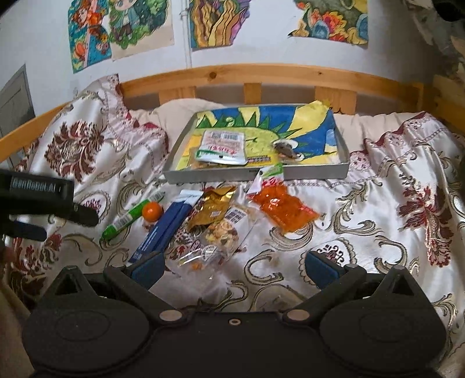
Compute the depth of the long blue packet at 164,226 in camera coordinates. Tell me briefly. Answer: 30.9 centimetres from the camera.
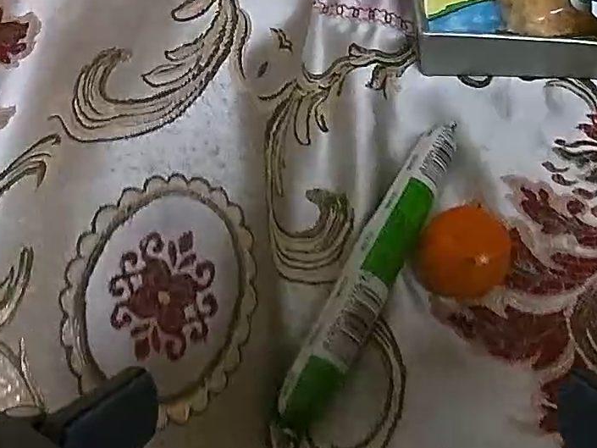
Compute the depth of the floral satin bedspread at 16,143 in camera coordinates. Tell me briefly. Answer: 22.3 centimetres from the camera.
